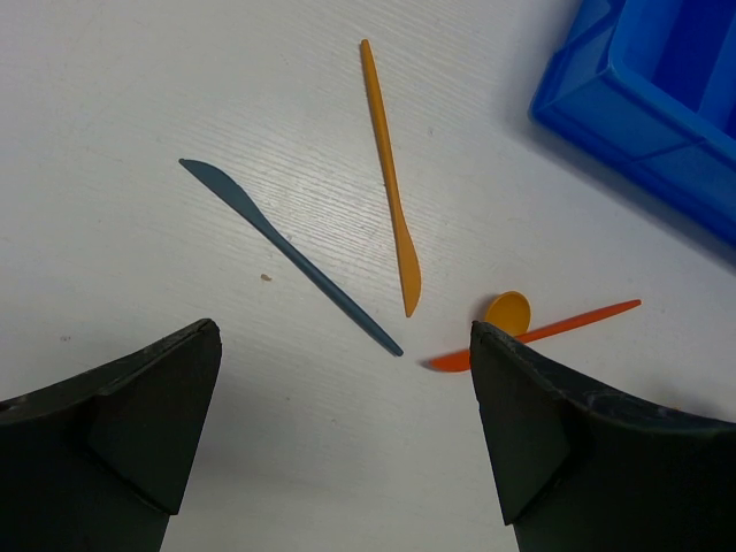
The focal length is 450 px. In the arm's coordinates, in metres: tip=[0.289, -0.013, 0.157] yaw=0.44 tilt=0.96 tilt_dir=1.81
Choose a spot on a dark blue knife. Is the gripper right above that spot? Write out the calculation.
Dark blue knife: pixel (290, 252)
Spot straight below the gripper: (289, 317)
Error right in the image ~ 0.000 m
Error up in the image ~ 0.042 m
Image right, in the arm's axes = (cos(yaw), sin(yaw)) = (cos(0.44), sin(0.44)) = (0.905, 0.426)
Image up, in the arm's axes = (-sin(yaw), cos(yaw)) = (-0.426, 0.905)
Move = error right * image right + error up * image up = 0.000 * (0.905, 0.426) + 0.042 * (-0.426, 0.905) = (-0.018, 0.038) m
Goal = tip + move = (0.289, -0.013) + (-0.018, 0.038) = (0.271, 0.025) m
Length of the move = sqrt((-0.018)**2 + 0.038**2) = 0.042 m
Lined up (within 0.02 m)? 0.042 >= 0.02, so no
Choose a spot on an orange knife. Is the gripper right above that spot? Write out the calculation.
Orange knife: pixel (391, 184)
Spot straight below the gripper: (289, 317)
Error right in the image ~ 0.068 m
Error up in the image ~ 0.090 m
Image right, in the arm's axes = (cos(yaw), sin(yaw)) = (cos(0.44), sin(0.44)) = (0.905, 0.426)
Image up, in the arm's axes = (-sin(yaw), cos(yaw)) = (-0.426, 0.905)
Move = error right * image right + error up * image up = 0.068 * (0.905, 0.426) + 0.090 * (-0.426, 0.905) = (0.023, 0.110) m
Goal = tip + move = (0.289, -0.013) + (0.023, 0.110) = (0.312, 0.097) m
Length of the move = sqrt(0.023**2 + 0.110**2) = 0.112 m
Lined up (within 0.02 m)? 0.112 >= 0.02, so no
